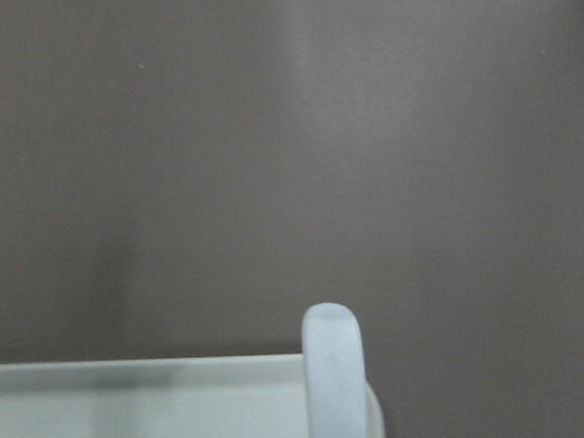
**Estimate the real-world distance between point 253,40 and point 200,82. (Unit: centimetres) Roughly is fine. Just the number.**
5

**Let me know the depth of point 66,367. (Unit: centimetres) Roughly is fine. Just the number.**
23

**What's the distance from my viewpoint to point 200,82? (Unit: centimetres) Roughly is fine. Just the number.**
30

**From the camera, how far is point 125,291? (Unit: centimetres) Roughly is fine. Just the number.**
25

**Can you estimate how far point 125,291 is from point 18,335? (Unit: centimetres) Roughly is fine. Just the number.**
5

**Okay, how far behind point 18,335 does point 253,40 sit? (Unit: centimetres) Roughly is fine. Just the number.**
9

**Give me the depth of point 449,211. (Unit: centimetres) Roughly is fine. Just the number.**
31

**Next, the distance between point 395,418 and point 449,211. (Unit: centimetres) Roughly is fine. Just the number.**
12

